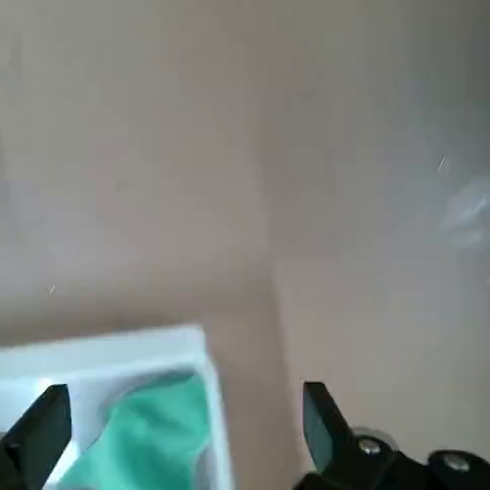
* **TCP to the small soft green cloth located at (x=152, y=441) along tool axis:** 15.1cm
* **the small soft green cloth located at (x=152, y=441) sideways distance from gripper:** left 4.0cm
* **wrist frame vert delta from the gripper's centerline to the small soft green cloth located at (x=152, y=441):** down 12.3cm
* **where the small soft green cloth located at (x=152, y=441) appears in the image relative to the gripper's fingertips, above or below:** below
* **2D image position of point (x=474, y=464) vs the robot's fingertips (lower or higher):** lower
